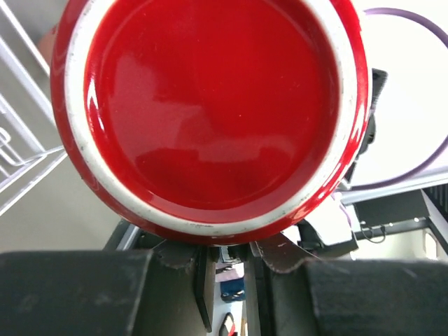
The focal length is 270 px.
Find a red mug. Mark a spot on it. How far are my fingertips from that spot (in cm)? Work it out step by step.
Where the fingertips would meet: at (229, 203), depth: about 14.9 cm
Red mug: at (211, 117), depth: about 7.8 cm
Forward = object depth - fingertip depth = 7.8 - 14.9 = -7.1 cm
Right of the fingertips: about -0.6 cm
Down from the fingertips: about -3.4 cm
Total distance = sqrt(forward^2 + right^2 + down^2) = sqrt((-7.1)^2 + (-0.6)^2 + (-3.4)^2) = 7.9 cm
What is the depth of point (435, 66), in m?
0.615
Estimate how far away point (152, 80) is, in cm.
7.9
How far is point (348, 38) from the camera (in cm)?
6.4
